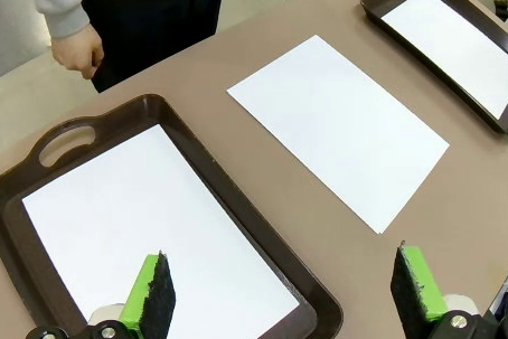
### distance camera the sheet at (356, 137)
59 centimetres

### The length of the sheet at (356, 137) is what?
30 centimetres

